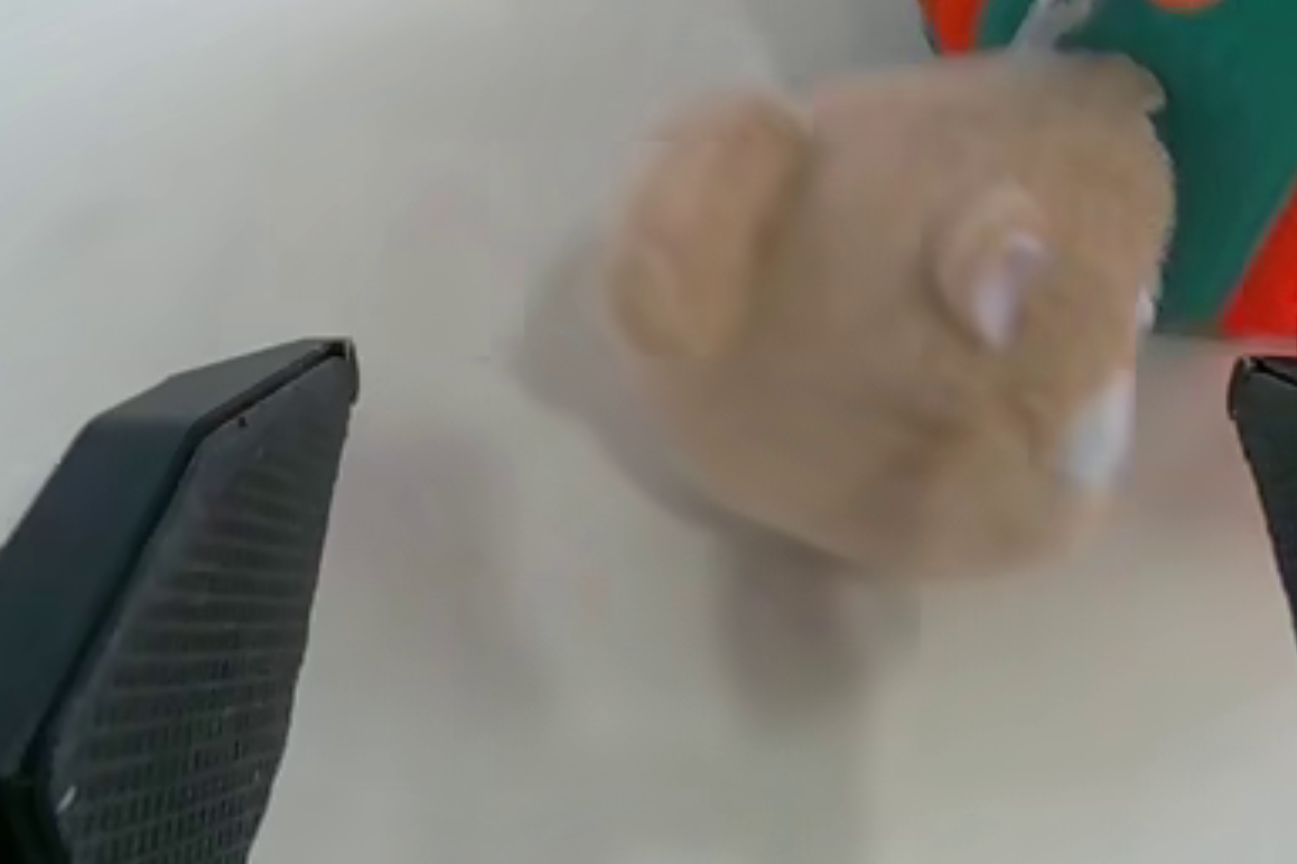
**Question:** Find the true width of the tan plush toy. Measure in mm.
**Answer:** 58 mm

**Question:** distance camera the tan plush toy
Measure in mm.
**Answer:** 142 mm

